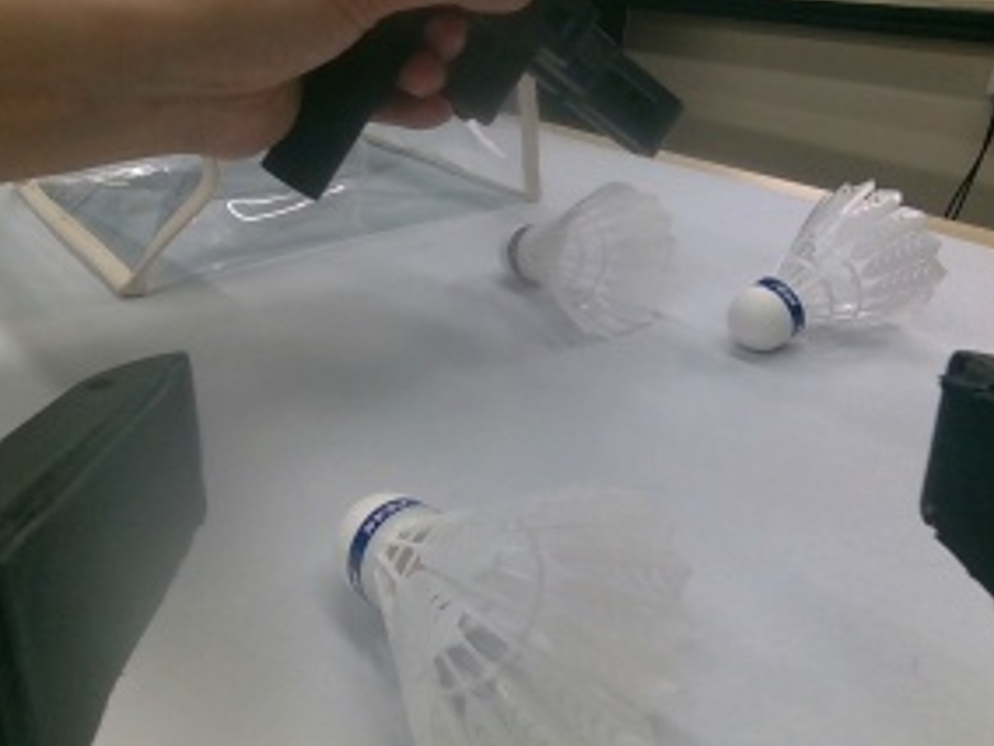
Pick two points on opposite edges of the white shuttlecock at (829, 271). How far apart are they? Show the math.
True size ≈ 4.8 cm
Opposite edges: (815, 211), (842, 324)
Apparent size = √((842 − 815)² + (324 − 211)²) = 116 px
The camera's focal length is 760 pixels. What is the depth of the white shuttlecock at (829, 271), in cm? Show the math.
Depth = focal length × true size ÷ apparent size = 760 × 4.8 ÷ 116 = 31.4 cm
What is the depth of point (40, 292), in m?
0.340
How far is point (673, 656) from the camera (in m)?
0.168
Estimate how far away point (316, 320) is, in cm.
31.9
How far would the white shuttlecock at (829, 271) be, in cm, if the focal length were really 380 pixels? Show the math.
Depth = focal length × true size ÷ apparent size = 380 × 4.8 ÷ 116 = 15.7 cm
